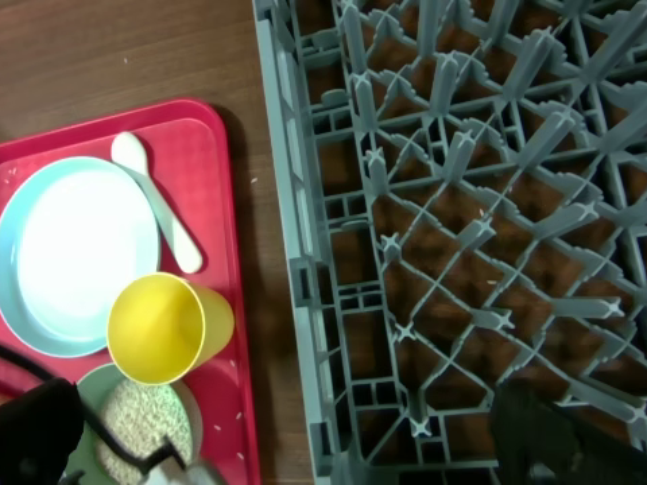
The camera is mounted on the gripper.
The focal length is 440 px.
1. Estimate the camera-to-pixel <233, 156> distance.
approx. 15.1 inches
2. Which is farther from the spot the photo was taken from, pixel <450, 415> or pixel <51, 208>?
pixel <51, 208>
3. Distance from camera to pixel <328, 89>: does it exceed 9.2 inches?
yes
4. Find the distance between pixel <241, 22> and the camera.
approx. 15.7 inches
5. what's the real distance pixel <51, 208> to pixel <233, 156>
approx. 7.5 inches
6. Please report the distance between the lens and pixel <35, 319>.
approx. 15.4 inches
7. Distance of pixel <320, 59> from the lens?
approx. 14.5 inches
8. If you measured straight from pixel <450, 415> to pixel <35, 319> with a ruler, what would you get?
approx. 14.7 inches
